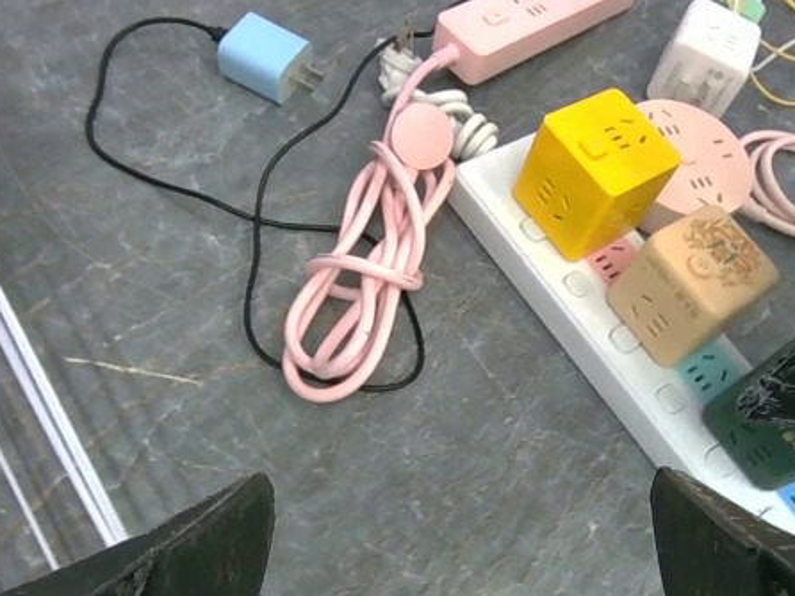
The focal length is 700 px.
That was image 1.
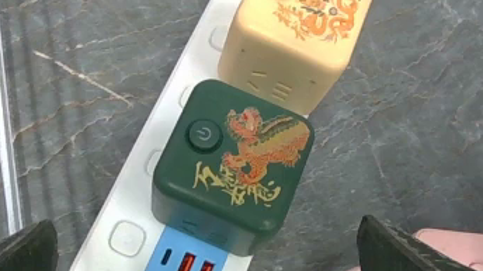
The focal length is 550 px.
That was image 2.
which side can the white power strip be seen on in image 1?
right
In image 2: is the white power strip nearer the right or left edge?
left
